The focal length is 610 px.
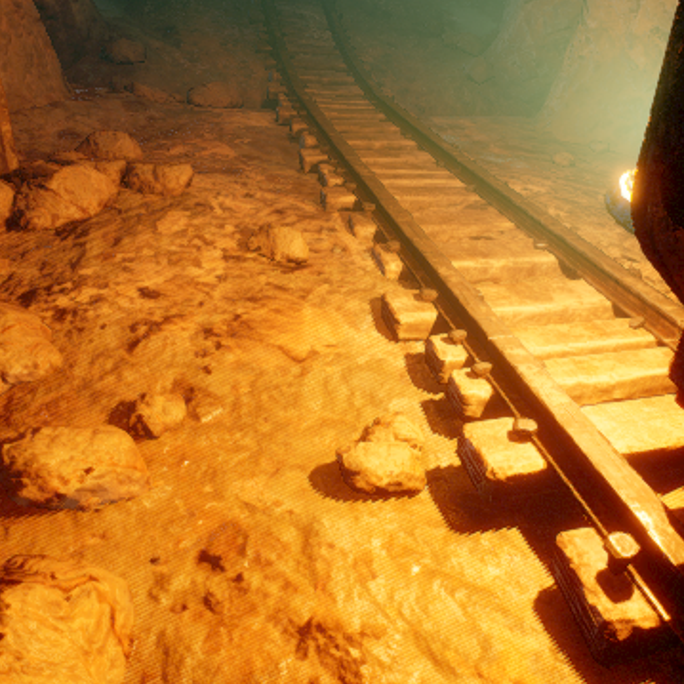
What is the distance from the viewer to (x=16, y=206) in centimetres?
260

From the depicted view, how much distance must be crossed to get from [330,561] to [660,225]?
100 centimetres

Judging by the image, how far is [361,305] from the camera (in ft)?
7.63

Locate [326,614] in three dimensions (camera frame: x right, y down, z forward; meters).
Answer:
(-0.02, 0.54, 1.31)

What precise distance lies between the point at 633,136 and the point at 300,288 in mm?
3903

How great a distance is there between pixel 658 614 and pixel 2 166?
2.98m

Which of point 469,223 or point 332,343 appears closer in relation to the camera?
point 332,343

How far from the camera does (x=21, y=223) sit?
102 inches

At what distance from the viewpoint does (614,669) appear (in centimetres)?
118

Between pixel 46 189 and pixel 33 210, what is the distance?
100 mm

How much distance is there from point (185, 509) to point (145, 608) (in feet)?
0.92

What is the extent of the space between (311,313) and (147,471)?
87 cm

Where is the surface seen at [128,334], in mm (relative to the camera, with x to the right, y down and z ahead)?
(-686, -37, 2107)

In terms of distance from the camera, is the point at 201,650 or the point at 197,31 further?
the point at 197,31

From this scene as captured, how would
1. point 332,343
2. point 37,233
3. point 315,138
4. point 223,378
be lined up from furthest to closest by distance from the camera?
point 315,138 → point 37,233 → point 332,343 → point 223,378

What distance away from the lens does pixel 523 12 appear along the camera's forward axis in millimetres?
6107

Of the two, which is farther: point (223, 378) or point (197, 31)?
point (197, 31)

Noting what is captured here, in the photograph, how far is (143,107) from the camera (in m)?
4.73

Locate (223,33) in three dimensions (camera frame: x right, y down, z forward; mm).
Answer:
(-1242, -3296, 6361)

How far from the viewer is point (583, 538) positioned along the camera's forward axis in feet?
4.30

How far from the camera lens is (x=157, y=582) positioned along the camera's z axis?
139cm

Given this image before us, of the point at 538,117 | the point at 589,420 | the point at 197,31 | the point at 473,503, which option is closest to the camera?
the point at 589,420

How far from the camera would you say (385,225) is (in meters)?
2.81
